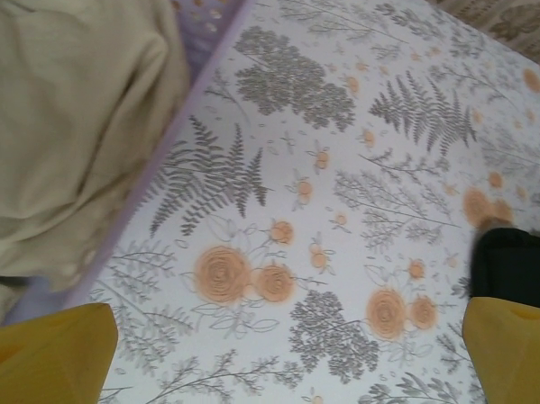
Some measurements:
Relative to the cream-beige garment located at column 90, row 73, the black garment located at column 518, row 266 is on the right in the image.
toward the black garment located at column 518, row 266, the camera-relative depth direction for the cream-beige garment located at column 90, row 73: farther
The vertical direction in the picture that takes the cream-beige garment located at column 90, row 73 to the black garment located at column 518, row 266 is down.
